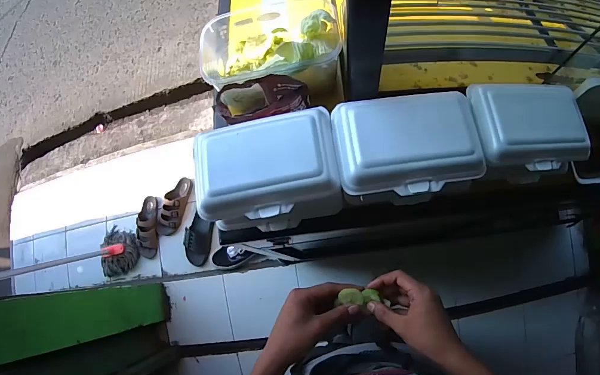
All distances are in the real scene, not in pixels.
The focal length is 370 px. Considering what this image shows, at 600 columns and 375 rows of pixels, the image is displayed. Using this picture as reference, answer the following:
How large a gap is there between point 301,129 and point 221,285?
3.475 ft

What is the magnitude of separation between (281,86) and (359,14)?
211 millimetres

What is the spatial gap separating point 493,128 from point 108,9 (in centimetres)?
230.7

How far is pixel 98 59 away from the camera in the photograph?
180.4 cm

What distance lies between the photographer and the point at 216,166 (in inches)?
17.90

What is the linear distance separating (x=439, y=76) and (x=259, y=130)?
0.31 meters

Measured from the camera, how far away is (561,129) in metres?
0.41

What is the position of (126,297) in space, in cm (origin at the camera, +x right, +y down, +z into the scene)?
(-60.0, 34.6, 110.4)

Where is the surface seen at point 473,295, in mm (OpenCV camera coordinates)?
(662, 409, 1250)

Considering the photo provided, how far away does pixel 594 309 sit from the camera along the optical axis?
1.12 meters

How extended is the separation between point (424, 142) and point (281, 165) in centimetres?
17.3

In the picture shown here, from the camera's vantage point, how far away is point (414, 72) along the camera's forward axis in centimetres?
56.0

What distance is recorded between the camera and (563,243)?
1.22 meters

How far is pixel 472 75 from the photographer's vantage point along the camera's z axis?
0.55 meters

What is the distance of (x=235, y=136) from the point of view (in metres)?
0.46

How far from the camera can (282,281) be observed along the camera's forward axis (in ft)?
4.38

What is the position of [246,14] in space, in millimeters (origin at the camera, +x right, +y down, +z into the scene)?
(-115, -346, 671)
